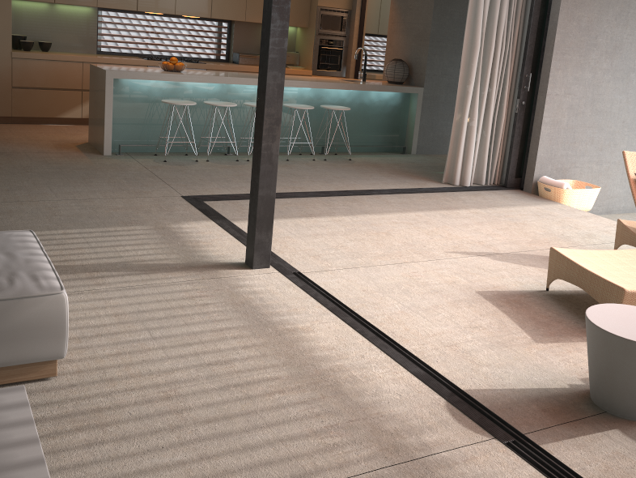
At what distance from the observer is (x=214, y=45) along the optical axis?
35.1ft

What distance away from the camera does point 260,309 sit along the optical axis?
155 inches

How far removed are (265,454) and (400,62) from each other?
7548 mm

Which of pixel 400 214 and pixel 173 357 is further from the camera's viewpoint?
pixel 400 214

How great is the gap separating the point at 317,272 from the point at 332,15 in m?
6.98

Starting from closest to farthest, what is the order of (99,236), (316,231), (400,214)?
(99,236)
(316,231)
(400,214)

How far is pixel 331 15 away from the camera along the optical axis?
10.6 m

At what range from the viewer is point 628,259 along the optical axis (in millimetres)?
4617

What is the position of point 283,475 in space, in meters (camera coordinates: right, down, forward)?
(-0.12, 0.82, 2.55)

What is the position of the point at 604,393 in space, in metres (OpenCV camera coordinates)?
(1.27, 0.68, 3.20)

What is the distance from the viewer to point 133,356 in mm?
3305

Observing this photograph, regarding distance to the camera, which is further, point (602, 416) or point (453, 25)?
point (453, 25)

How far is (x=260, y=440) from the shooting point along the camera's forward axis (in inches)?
108

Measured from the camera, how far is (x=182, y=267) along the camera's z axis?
4.48m

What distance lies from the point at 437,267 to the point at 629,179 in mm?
1804

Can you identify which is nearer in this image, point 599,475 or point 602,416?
point 599,475

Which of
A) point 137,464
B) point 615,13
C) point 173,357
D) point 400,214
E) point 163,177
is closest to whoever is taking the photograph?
point 137,464

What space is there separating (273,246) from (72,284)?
1519 millimetres

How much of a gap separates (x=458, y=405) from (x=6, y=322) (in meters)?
1.88

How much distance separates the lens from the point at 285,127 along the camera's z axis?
873 cm

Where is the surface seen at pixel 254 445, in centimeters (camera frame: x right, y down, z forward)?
(-23, 76, 271)

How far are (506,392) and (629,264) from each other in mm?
1731

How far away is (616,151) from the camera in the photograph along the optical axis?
8.28 meters
